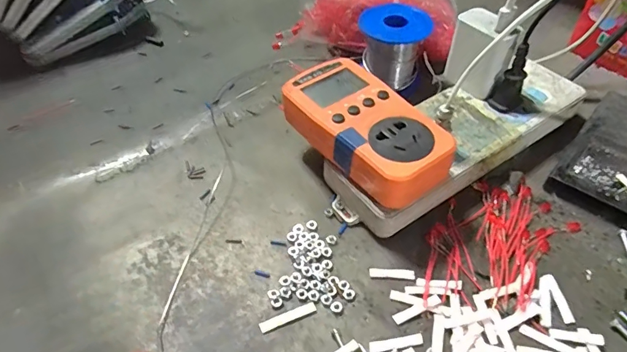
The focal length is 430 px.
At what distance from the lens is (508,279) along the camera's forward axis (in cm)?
28.0

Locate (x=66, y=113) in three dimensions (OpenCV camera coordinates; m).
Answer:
(-0.236, -0.060, 0.409)

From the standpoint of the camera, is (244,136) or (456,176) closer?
(456,176)

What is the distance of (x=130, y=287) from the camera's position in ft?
0.934

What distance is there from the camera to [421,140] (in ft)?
0.909

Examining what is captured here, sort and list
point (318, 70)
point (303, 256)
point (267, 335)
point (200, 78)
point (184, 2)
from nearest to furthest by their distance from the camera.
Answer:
point (267, 335)
point (303, 256)
point (318, 70)
point (200, 78)
point (184, 2)

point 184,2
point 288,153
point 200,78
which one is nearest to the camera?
point 288,153

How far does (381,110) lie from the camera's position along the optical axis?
0.295 metres

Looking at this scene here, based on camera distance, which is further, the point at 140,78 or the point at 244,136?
the point at 140,78

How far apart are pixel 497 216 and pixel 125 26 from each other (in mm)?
430

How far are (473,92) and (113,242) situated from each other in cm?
30.6

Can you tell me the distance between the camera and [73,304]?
0.277 metres

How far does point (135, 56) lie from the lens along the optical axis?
468mm

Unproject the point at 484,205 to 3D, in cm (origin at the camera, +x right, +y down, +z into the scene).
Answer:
(12.8, 2.2, 32.0)

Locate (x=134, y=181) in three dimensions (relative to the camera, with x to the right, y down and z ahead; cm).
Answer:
(-14.6, 0.4, 34.9)

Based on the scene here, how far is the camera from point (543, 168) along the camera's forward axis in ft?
1.142

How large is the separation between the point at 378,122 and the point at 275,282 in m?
0.126

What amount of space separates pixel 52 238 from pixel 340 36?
0.318m

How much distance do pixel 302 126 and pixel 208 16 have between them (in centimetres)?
29.6

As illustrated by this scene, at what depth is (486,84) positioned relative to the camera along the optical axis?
348mm

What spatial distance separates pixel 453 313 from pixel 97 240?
0.250 meters

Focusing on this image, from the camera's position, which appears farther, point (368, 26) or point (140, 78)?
point (140, 78)

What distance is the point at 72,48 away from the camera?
0.463m
